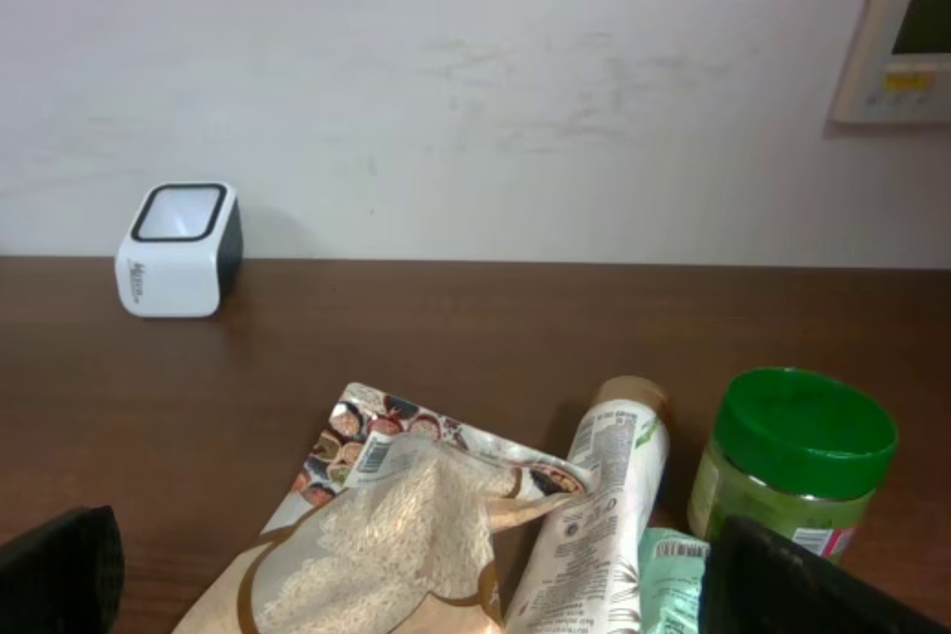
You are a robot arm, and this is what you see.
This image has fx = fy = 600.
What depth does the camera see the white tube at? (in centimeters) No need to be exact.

about 26 centimeters

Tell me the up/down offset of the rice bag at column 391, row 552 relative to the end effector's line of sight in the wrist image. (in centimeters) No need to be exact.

down by 13 centimeters

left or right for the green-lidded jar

right

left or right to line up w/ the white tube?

right

